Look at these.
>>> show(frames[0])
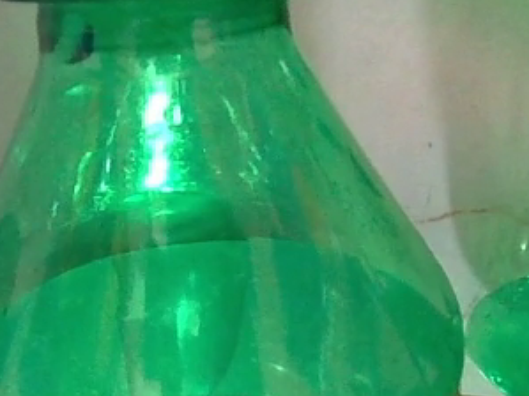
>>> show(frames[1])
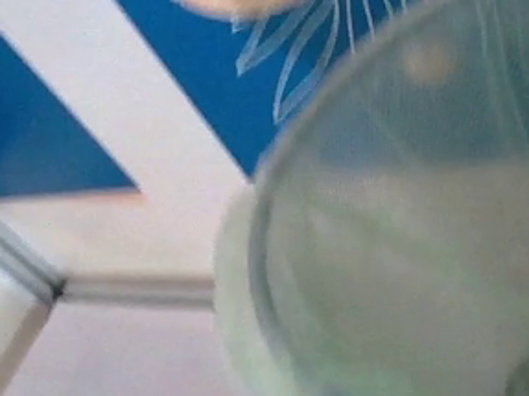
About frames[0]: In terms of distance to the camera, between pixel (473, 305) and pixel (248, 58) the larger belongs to pixel (473, 305).
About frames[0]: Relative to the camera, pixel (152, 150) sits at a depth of 65 millimetres.
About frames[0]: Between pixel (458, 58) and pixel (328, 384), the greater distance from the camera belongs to pixel (458, 58).
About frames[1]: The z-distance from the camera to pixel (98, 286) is 833 millimetres.
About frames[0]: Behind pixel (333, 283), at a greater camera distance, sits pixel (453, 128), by 49 millimetres.
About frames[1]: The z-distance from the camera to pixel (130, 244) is 763 millimetres.
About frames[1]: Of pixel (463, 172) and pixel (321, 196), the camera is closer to pixel (321, 196).
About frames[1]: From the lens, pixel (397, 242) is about 366 millimetres away.
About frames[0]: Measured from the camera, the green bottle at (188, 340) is 63 millimetres away.
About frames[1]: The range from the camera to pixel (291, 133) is 327 millimetres.
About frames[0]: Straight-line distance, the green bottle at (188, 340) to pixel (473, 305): 81 millimetres.
